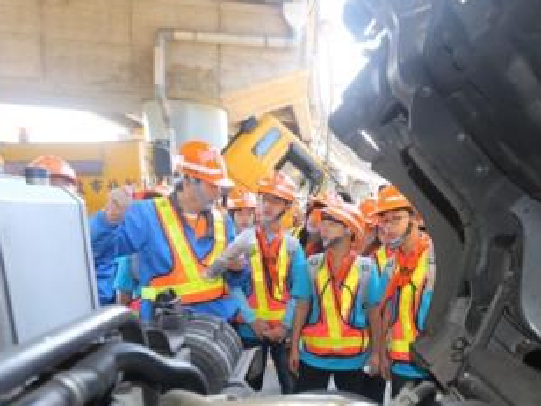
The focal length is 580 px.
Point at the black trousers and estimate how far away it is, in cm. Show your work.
Position in the image: (324, 378)
Edges: (297, 378), (360, 380)
Span in pixels = √((360 - 297)² + (380 - 378)²) = 63 px
Physical span ≈ 37.9 cm
Depth = focal length · physical span / span in pixels = 580 · 37.9 / 63 = 348.9 cm
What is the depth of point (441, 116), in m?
1.589
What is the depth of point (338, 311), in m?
3.360
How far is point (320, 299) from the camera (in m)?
3.416
